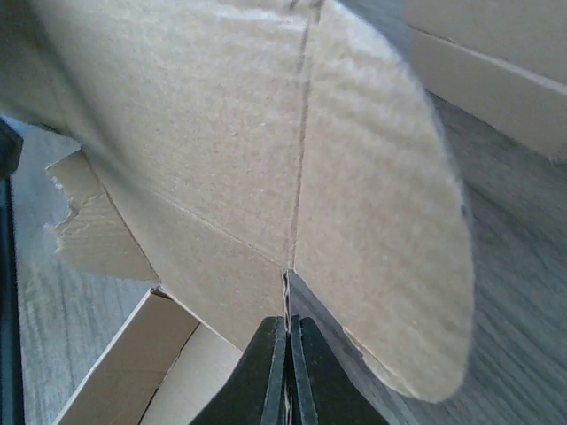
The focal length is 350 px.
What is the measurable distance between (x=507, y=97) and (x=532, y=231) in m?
0.117

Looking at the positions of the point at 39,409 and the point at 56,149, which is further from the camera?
the point at 56,149

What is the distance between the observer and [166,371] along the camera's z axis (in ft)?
0.817

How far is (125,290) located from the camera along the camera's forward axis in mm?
318

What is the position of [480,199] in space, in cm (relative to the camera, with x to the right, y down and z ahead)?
(16.3, -1.1, 28.2)

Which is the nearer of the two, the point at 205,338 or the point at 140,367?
the point at 140,367

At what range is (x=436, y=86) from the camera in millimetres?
358

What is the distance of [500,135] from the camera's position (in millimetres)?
315

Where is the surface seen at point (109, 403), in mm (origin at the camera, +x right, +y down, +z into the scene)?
(-108, 120, 215)

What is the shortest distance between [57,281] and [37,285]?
0.078 ft

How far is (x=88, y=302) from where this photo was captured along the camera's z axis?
0.321m

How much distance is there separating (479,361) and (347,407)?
208mm

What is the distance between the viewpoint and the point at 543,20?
237mm

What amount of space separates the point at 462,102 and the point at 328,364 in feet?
1.145

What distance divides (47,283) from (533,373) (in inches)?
16.38

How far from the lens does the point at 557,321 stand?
0.217 meters

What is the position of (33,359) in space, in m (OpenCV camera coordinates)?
(-0.218, 0.129, 0.300)

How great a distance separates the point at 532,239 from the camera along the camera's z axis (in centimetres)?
25.2

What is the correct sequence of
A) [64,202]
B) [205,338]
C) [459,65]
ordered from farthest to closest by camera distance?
[64,202] > [459,65] > [205,338]

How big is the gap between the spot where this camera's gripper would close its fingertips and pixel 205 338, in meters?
0.182

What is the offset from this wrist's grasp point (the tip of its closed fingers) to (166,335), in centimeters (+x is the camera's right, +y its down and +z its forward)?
(-8.1, 5.0, 14.2)

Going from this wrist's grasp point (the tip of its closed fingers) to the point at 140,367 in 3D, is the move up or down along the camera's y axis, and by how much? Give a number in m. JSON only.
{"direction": "down", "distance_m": 0.069}

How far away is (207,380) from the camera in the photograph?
0.239 metres

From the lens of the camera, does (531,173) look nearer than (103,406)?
No

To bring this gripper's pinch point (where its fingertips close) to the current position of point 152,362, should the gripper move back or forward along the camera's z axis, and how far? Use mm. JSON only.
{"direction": "forward", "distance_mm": 140}

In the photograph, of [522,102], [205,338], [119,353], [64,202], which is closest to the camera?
[119,353]

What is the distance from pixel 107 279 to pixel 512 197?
0.367 metres
